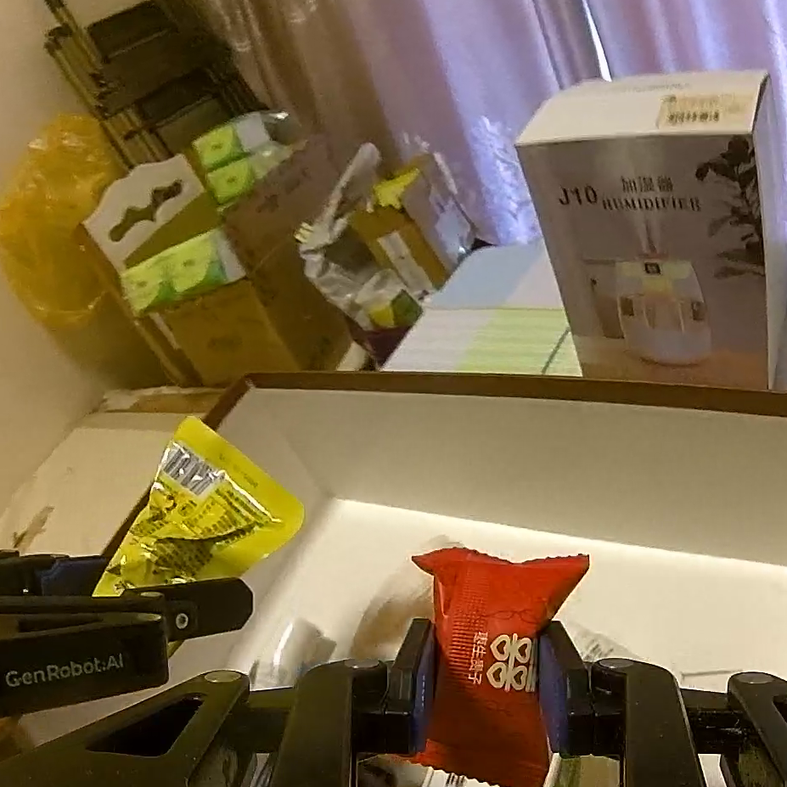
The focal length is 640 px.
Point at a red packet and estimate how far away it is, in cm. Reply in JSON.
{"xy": [493, 607], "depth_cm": 13.6}
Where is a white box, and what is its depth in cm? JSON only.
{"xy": [658, 193], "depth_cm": 30.3}
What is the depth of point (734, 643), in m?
0.280
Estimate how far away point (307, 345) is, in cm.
112.4
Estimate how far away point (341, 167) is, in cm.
120.7
